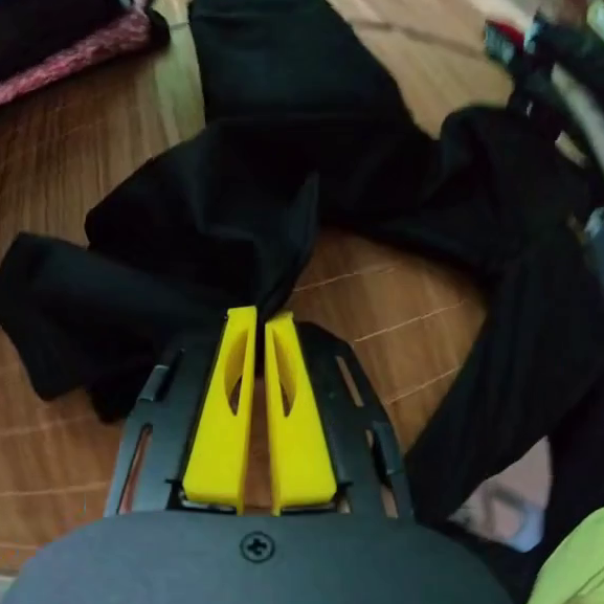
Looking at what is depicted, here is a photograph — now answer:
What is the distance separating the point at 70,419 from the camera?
208 millimetres

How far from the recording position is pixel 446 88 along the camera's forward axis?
43.1cm

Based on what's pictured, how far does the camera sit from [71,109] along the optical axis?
28.0 centimetres

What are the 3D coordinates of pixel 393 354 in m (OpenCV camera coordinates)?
(0.094, 0.052, 0.293)

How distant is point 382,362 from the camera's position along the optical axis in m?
0.29

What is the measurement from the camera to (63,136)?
10.66 inches

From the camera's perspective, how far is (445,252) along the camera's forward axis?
31.7 centimetres

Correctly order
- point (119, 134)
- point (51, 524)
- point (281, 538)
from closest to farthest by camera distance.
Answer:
point (281, 538) < point (51, 524) < point (119, 134)

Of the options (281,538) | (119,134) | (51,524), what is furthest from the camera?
(119,134)

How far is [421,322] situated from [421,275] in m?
0.05

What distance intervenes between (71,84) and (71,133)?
0.12 metres

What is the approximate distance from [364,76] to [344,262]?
23.7 centimetres

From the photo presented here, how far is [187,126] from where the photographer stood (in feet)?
1.00

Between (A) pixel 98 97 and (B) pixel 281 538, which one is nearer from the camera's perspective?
(B) pixel 281 538

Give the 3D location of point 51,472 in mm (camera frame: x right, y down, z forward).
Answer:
(-240, 168, 188)

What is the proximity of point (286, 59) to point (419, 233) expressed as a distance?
25.8 cm

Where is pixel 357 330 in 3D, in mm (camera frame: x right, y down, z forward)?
(55, 27, 289)

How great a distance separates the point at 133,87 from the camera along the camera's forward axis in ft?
1.00

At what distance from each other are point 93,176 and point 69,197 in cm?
3.8

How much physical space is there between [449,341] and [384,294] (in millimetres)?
95

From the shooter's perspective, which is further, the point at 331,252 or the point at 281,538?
the point at 331,252

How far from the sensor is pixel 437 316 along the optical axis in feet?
1.03
